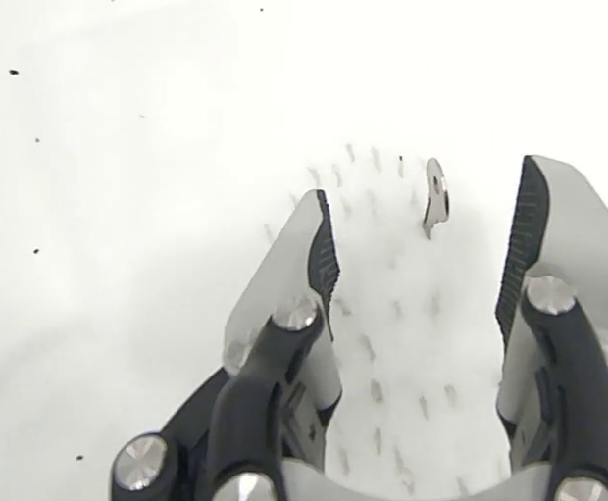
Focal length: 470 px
Going straight from the point at (35, 388) to the small silver metal key @ (436, 195) covers 14 centimeters.
The point at (81, 141) has a depth from the camera of 17 centimeters.
The point at (144, 64) has a depth from the camera of 16 centimeters.
From the lens, the small silver metal key @ (436, 195) is about 15 centimeters away.
The point at (35, 388) appears at a camera distance of 17 centimeters.
